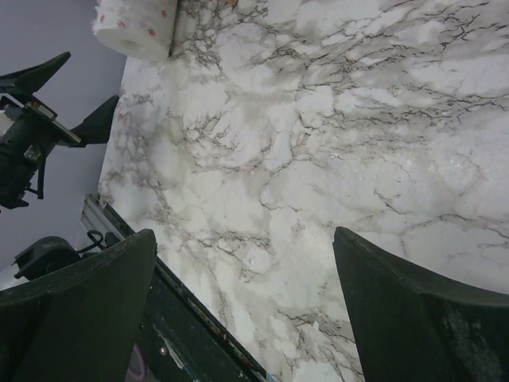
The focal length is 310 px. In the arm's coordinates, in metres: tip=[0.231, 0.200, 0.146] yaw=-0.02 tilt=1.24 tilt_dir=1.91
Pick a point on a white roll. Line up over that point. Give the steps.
White roll: pixel (135, 28)
Spot straight below the gripper: (372, 242)
Offset right in the picture ≈ -0.283 m
Offset up in the picture ≈ 0.313 m
Picture right, in the arm's axes = (cos(yaw), sin(yaw)) = (cos(-0.02), sin(-0.02)) = (1.000, -0.020)
Picture up, in the arm's axes = (-sin(yaw), cos(yaw)) = (0.020, 1.000)
Move = offset right · picture right + offset up · picture up = -0.283 · (1.000, -0.020) + 0.313 · (0.020, 1.000) = (-0.277, 0.319) m
Goal = tip + move = (0.231, 0.200) + (-0.277, 0.319) = (-0.046, 0.519) m
Distance to move = √((-0.277)² + 0.319²) = 0.422 m
Lined up already (within 0.02 m)? 0.422 ≥ 0.02, so no
